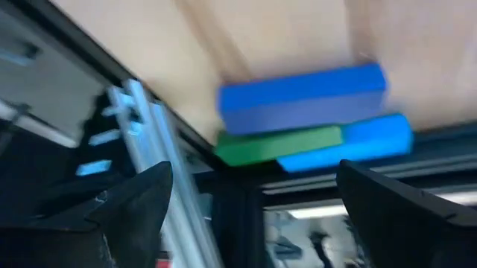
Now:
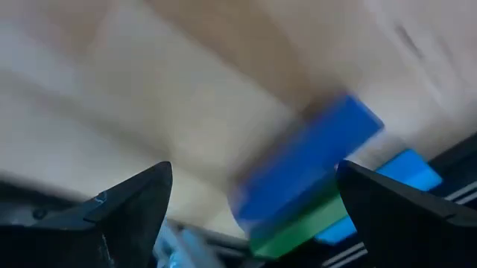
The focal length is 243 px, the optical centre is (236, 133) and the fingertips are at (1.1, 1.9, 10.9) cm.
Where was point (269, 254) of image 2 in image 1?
[225, 159]
